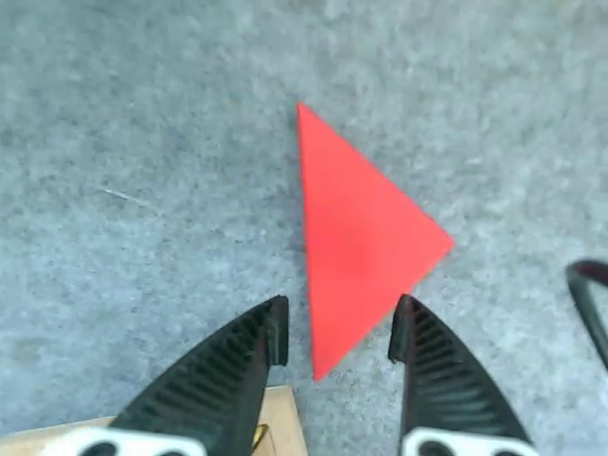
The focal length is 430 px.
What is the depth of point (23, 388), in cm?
17.3
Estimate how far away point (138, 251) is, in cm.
15.8
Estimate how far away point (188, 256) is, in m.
0.157
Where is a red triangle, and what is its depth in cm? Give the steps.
Pixel: (372, 244)
Edges: (306, 241), (445, 233)
Apparent size = √((445 − 306)² + (241 − 233)²) = 139 px
Physical size ≈ 4.7 cm
Depth = focal length × physical size ÷ apparent size = 430 × 4.7 ÷ 139 = 14.5 cm
